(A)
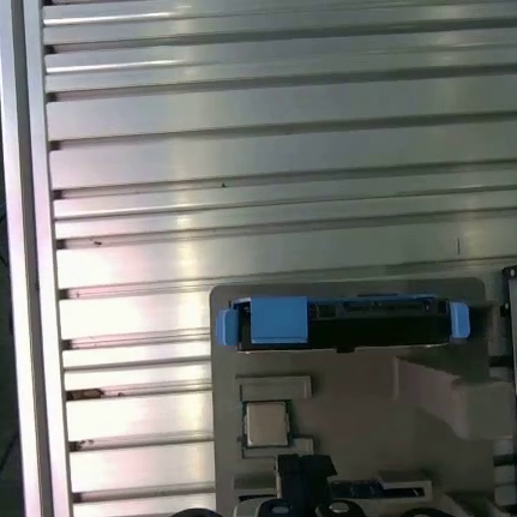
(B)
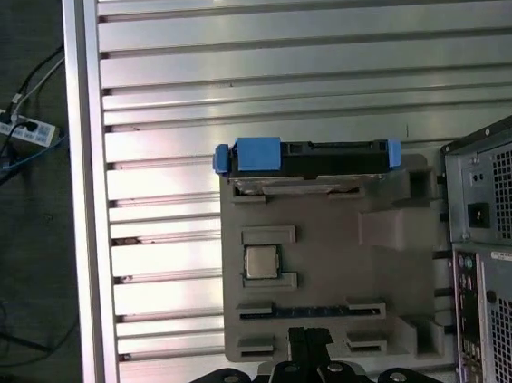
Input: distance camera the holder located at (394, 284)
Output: 37.2 cm
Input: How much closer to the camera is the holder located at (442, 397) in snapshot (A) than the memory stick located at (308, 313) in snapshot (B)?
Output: 9.2 cm
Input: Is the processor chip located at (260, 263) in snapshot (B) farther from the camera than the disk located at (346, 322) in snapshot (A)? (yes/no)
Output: Yes
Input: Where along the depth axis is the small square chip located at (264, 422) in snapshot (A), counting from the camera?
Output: 35.8 cm
